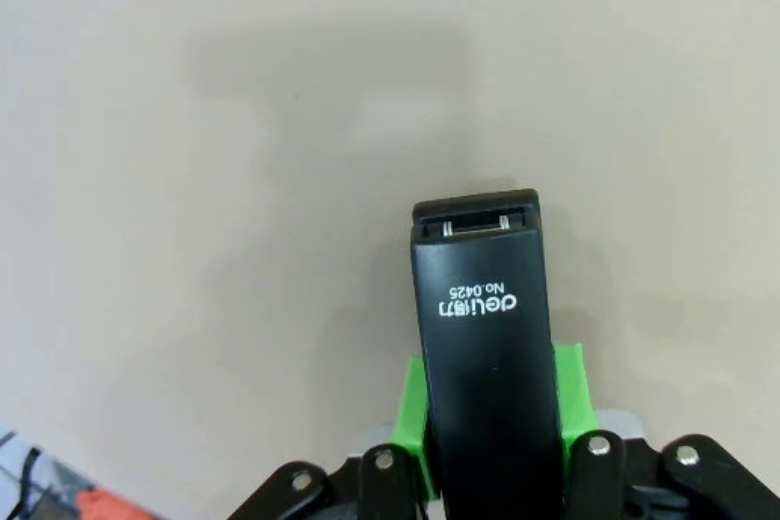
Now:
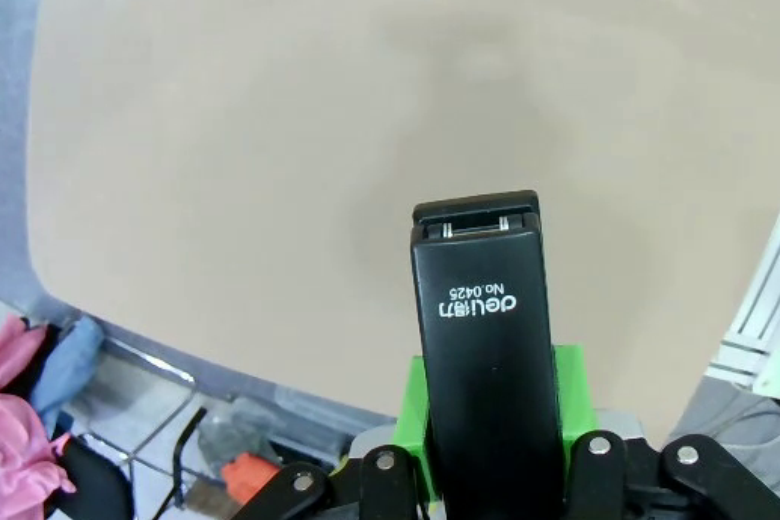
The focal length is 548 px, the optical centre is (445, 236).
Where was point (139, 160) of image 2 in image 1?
[74, 56]
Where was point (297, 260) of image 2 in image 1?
hidden
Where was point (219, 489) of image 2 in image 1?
[70, 514]
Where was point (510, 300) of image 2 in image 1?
moved
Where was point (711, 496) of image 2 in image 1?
on the gripper
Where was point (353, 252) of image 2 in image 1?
hidden
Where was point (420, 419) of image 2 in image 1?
on the gripper
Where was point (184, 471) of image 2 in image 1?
[33, 486]
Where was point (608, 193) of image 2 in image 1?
out of view
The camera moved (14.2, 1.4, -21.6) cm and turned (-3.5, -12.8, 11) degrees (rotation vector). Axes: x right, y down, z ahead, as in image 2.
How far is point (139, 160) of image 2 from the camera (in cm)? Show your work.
In image 1: (74, 56)
Lens distortion: too large to triangulate
Depth by eye ≈ 36.9 cm
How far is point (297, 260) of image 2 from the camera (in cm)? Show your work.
In image 1: hidden, so can't triangulate
Depth by eye ≈ 38.8 cm
